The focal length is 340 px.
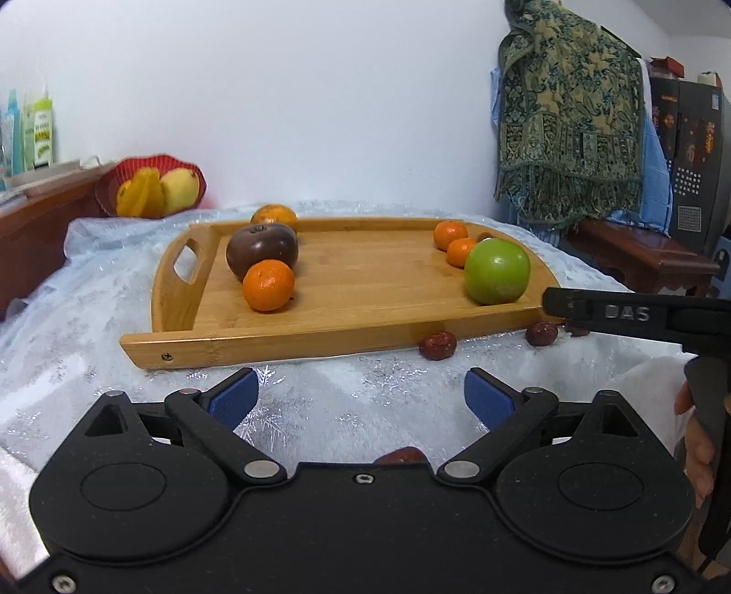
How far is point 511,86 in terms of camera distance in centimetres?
71.0

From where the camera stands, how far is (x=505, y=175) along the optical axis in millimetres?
766

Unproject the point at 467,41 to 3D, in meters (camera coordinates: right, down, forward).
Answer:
(0.262, -0.626, 0.671)

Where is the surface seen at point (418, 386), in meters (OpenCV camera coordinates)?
(0.035, 0.063, 0.210)

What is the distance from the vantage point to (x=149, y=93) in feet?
1.830

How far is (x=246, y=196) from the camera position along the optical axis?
725 millimetres

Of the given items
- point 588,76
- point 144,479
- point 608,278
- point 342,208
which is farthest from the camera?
point 588,76

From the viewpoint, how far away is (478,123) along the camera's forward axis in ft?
2.546

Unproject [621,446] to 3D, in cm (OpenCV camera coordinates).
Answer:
(5.9, 3.6, 5.5)

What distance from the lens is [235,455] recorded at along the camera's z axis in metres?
0.063

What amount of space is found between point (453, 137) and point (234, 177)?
1.772 feet

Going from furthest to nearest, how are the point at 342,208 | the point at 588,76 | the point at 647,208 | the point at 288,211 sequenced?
the point at 647,208 > the point at 588,76 > the point at 342,208 > the point at 288,211

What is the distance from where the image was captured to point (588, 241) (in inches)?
27.48

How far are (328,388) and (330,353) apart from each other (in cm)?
2.7

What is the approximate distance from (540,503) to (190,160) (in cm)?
80.7

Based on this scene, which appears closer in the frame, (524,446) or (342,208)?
(524,446)

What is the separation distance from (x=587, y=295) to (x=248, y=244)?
0.257m

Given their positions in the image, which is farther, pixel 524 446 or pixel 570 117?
pixel 570 117

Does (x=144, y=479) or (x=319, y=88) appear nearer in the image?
(x=144, y=479)

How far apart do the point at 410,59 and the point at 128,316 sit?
77.4 centimetres

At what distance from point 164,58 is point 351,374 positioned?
782 millimetres

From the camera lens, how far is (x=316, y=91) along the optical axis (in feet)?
2.172

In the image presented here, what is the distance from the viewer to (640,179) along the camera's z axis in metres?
0.820
